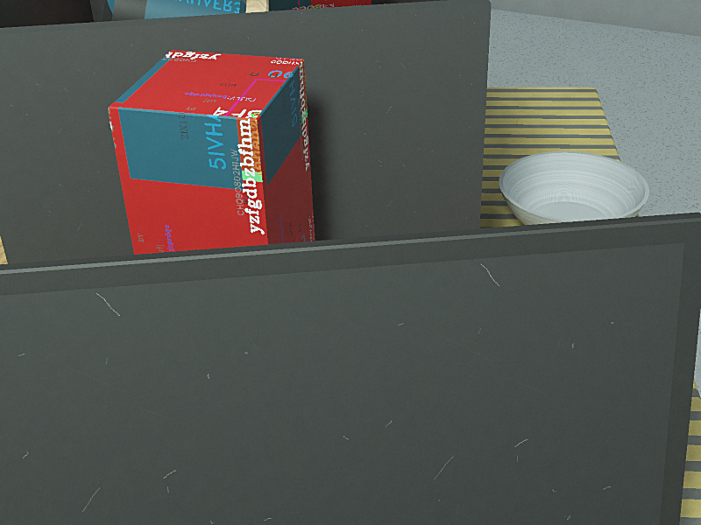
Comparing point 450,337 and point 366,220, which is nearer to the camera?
point 450,337

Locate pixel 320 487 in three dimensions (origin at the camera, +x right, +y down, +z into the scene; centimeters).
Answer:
(-1.2, 9.0, 38.6)

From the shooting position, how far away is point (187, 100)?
0.463m

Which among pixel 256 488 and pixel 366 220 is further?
pixel 366 220

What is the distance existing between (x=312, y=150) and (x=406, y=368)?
0.800ft

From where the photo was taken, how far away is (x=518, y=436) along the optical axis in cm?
38.5

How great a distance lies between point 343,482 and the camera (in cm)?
38.6

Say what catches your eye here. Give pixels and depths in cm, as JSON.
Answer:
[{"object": "bowl", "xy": [571, 188], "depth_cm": 78.8}]

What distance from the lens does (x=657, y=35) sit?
357.4 cm

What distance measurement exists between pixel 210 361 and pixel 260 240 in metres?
0.128

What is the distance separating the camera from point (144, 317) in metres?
0.352

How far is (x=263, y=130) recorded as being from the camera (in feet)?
1.487

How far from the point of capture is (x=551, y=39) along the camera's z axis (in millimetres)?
3569

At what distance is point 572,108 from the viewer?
94.3cm

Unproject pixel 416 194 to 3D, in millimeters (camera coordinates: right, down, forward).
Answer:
(42, -43, 607)

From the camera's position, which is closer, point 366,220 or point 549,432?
point 549,432

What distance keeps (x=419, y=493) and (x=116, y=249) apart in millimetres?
296

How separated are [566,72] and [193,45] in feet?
9.646
